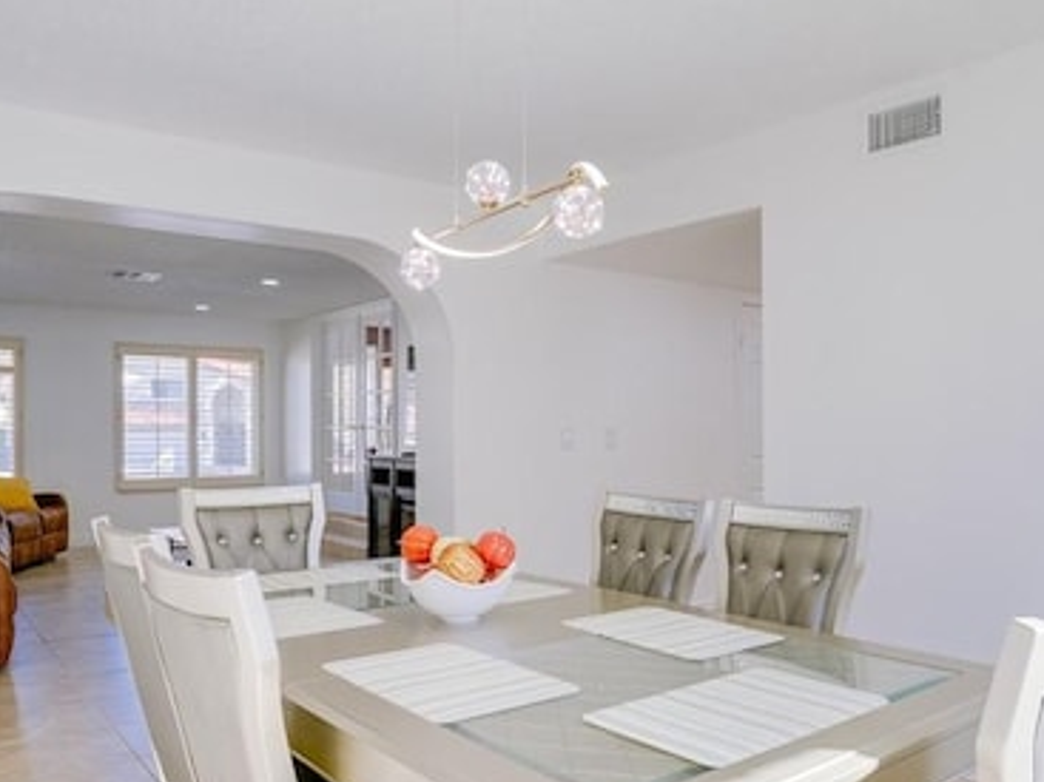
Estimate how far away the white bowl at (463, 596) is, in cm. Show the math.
Endpoints: (402, 580), (513, 581)
Actual size ~ 24.3 cm
Size in the image = sqrt((513 - 402)**2 + (581 - 580)**2) = 111 px
Focal length ~ 900 px
Depth = focal length * actual size / size in the image = 900 * 24.3 / 111 = 197.0 cm
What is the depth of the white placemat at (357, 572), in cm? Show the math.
Endpoints: (317, 575), (398, 567)
Actual size ~ 24.8 cm
Size in the image = sqrt((398 - 317)**2 + (575 - 567)**2) = 81 px
Depth = focal length * actual size / size in the image = 900 * 24.8 / 81 = 275.6 cm
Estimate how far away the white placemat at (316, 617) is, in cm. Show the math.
Endpoints: (273, 627), (379, 619)
Actual size ~ 25.0 cm
Size in the image = sqrt((379 - 273)**2 + (627 - 619)**2) = 106 px
Depth = focal length * actual size / size in the image = 900 * 25.0 / 106 = 212.3 cm
